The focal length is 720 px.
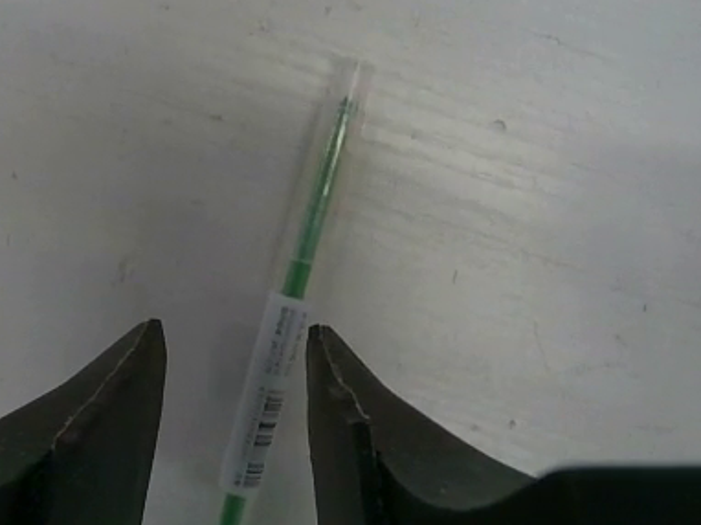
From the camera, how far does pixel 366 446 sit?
0.282 ft

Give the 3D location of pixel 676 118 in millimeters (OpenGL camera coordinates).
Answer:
(72, 32, -169)

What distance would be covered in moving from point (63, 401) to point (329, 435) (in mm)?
38

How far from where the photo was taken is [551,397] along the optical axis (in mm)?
175

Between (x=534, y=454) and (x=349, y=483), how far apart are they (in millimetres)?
106

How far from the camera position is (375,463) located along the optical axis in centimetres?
8.1

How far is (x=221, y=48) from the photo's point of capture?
0.157 m

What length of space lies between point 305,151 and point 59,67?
5.8 centimetres

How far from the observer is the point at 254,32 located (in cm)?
15.7

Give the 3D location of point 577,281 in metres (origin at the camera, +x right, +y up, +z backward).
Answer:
(0.051, -0.004, -0.172)

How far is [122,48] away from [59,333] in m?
0.067

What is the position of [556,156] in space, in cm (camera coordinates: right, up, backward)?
(4.6, 2.4, -16.7)

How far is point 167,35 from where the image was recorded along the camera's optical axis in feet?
0.511

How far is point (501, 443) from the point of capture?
175 mm

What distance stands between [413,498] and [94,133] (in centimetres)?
12.2

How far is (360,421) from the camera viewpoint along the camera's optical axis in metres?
0.095

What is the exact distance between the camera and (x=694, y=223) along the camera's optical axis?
172 mm

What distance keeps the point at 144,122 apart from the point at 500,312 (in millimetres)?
92
